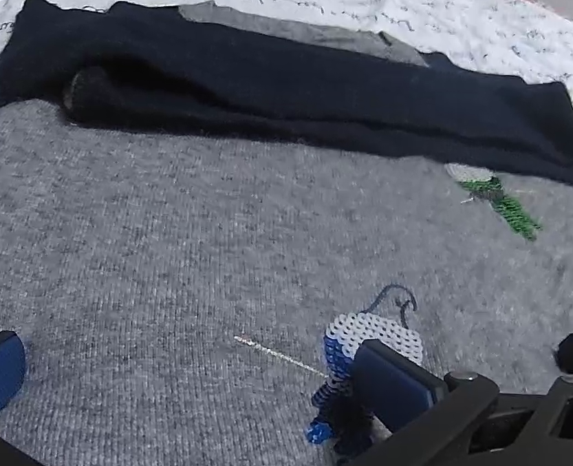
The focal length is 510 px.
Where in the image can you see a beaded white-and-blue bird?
(375, 330)

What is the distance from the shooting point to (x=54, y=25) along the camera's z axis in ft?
0.934

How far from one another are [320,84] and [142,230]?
0.159m

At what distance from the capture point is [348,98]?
0.286 m

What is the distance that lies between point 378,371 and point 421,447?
0.050 metres

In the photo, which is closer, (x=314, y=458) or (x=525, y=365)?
(x=314, y=458)

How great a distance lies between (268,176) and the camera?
219 millimetres

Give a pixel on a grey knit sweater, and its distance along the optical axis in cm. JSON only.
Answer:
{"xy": [147, 241], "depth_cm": 17.1}

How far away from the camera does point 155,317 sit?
5.82 inches

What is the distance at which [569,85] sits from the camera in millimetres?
499

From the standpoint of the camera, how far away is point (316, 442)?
12.9 cm

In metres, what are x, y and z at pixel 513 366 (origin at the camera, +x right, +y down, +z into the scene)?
(0.083, 0.047, 0.168)

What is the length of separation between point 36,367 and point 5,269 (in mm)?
40

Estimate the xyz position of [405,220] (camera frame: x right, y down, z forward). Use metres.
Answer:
(0.052, -0.005, 0.220)

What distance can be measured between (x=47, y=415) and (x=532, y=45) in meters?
0.676

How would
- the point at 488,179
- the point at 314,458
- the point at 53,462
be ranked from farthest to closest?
the point at 488,179, the point at 314,458, the point at 53,462

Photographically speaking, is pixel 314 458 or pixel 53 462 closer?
pixel 53 462

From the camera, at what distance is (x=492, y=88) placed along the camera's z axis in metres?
0.371

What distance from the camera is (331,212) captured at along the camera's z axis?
0.696ft
